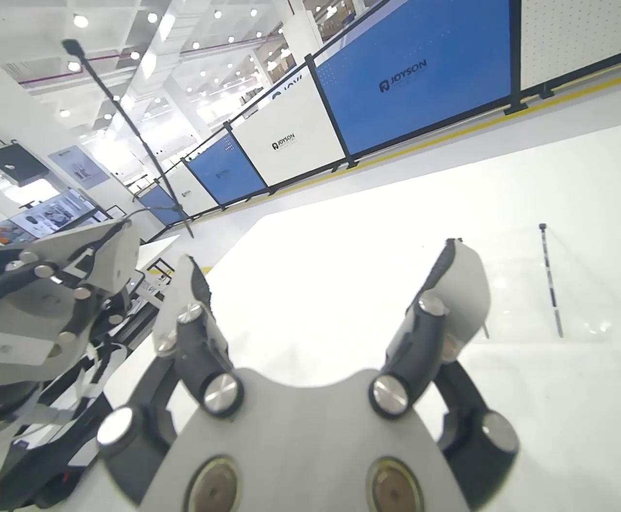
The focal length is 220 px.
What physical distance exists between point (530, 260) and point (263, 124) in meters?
2.54

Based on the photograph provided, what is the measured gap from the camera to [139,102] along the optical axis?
4240mm

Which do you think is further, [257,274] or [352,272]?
[257,274]

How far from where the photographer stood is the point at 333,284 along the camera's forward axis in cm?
35.3

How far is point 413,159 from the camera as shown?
1690mm

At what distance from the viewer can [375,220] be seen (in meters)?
0.43

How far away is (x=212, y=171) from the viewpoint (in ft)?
9.97

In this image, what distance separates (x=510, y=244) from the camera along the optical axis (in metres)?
0.26

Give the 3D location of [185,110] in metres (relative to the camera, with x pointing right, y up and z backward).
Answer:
(-2.939, 2.731, -4.537)

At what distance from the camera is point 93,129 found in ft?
12.65

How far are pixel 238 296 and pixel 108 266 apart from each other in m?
0.33

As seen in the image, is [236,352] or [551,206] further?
[236,352]

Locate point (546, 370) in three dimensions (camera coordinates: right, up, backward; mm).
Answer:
(171, -101, -167)

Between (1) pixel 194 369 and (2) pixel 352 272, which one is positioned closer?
(1) pixel 194 369

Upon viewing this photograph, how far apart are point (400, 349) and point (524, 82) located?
6.834ft

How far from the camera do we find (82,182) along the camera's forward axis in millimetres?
3216

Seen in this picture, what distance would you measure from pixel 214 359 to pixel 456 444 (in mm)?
74
